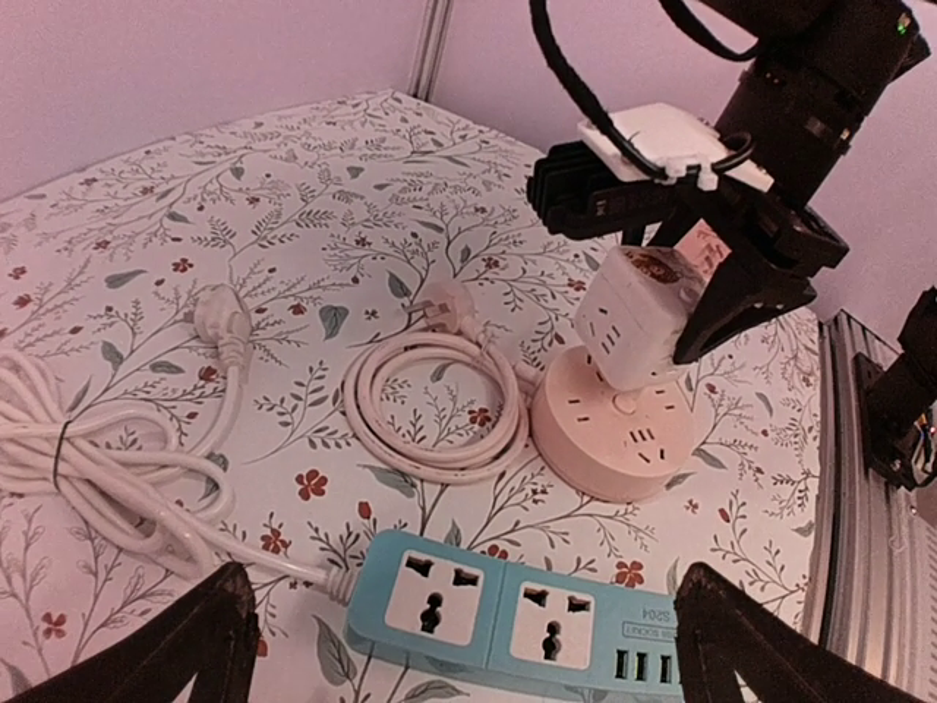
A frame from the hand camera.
Question: Compared with the plug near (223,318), is the teal power strip further right or left in the photo?
Answer: right

Question: As seen in the frame, should the plug be carried up or down to reach the teal power strip?
Answer: down

Question: Moving the teal power strip so it sits at the plug: farther from the camera, or closer to the camera?
Answer: farther

